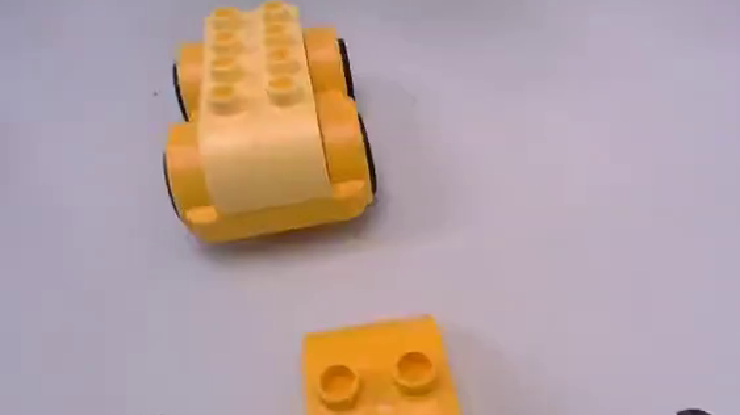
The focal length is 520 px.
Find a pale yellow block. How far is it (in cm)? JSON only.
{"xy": [260, 150], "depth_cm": 13.9}
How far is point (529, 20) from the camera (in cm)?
25.6
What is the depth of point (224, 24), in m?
0.174
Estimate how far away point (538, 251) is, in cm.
16.1
